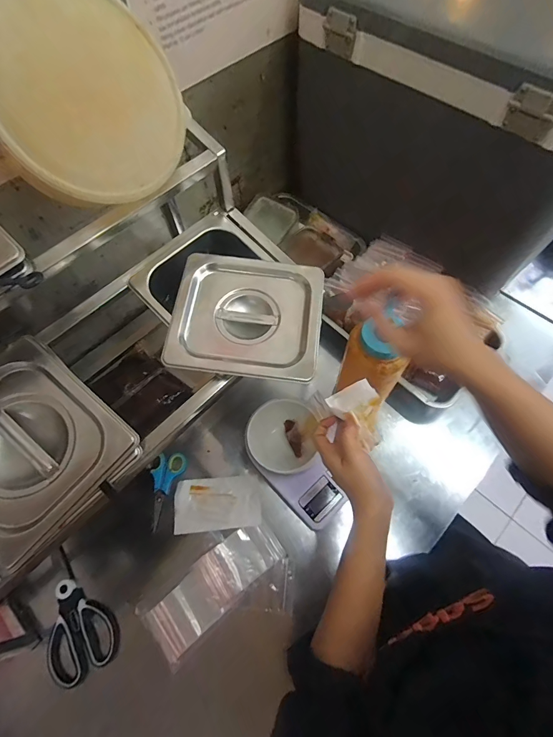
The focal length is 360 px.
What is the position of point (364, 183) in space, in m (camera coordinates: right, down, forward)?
(0.198, -0.419, 0.816)

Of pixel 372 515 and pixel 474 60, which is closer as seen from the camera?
pixel 372 515

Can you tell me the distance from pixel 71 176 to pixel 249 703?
0.640 m

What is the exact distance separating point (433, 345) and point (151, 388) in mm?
494

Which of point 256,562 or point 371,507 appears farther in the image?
point 256,562

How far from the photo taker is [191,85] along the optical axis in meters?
0.536

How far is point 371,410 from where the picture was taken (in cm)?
42.3

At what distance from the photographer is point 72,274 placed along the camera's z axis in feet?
1.939

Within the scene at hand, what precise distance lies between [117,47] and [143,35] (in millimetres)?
26

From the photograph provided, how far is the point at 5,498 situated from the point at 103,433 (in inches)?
4.09

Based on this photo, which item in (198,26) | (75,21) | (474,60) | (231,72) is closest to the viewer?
(75,21)

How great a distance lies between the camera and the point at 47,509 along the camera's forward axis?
0.350 metres

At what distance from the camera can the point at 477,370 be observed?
30.4 centimetres

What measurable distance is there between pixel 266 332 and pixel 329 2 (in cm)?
49.6

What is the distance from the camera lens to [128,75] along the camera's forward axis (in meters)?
0.332

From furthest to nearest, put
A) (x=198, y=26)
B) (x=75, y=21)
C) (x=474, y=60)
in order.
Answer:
(x=198, y=26) > (x=474, y=60) > (x=75, y=21)

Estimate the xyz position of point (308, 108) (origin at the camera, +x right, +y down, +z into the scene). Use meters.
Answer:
(0.064, -0.532, 0.738)

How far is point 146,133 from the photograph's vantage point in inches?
13.77

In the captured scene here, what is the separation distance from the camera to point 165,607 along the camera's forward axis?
505 mm

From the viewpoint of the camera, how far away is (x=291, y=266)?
17.99 inches

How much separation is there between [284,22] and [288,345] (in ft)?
1.812

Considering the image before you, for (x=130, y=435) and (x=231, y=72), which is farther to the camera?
(x=231, y=72)

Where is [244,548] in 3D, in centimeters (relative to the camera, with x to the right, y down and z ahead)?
(-4.6, 26.5, 53.1)
